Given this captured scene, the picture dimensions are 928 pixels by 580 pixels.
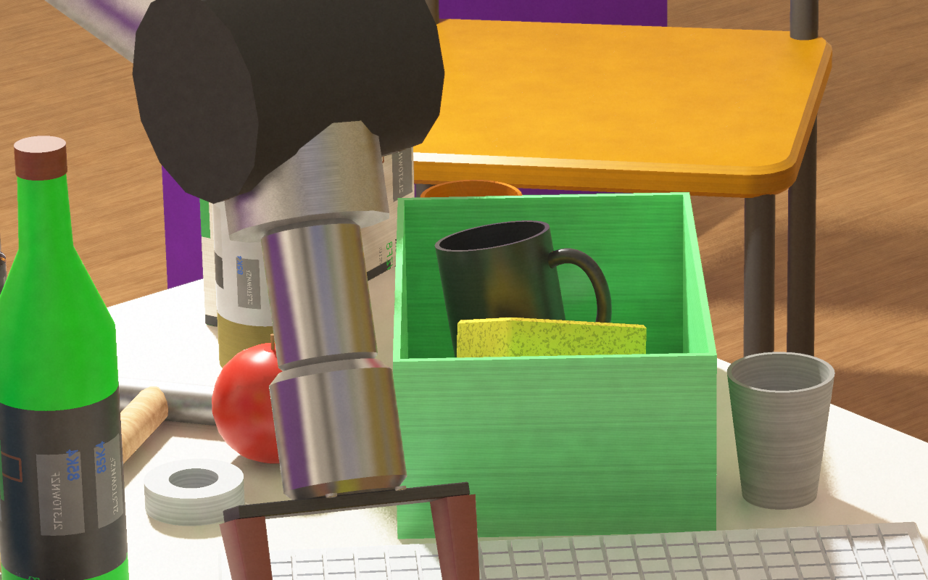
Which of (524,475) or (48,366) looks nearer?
(48,366)

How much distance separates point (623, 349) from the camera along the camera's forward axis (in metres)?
2.591

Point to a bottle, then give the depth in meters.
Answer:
[57,394], 2.359 meters

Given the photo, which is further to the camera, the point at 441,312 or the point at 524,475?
the point at 441,312

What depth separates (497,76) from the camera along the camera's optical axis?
12.780 ft

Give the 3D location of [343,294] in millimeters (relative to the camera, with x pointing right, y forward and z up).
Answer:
(-53, 1787, -2)

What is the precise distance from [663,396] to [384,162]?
509 mm

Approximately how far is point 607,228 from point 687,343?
100mm

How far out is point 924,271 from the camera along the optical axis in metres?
4.675

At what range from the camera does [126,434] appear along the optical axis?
265.5cm

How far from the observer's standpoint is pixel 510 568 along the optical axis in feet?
8.079

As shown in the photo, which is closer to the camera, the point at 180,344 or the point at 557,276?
the point at 557,276

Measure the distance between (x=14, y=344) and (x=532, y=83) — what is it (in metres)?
1.572

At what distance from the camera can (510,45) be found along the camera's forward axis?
398.7cm

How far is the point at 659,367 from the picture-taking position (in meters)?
2.506

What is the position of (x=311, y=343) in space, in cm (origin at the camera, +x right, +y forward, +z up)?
(-6.7, 178.2, -2.3)

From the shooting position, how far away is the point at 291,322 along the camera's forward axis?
1787 mm

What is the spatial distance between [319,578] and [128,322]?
0.497 metres
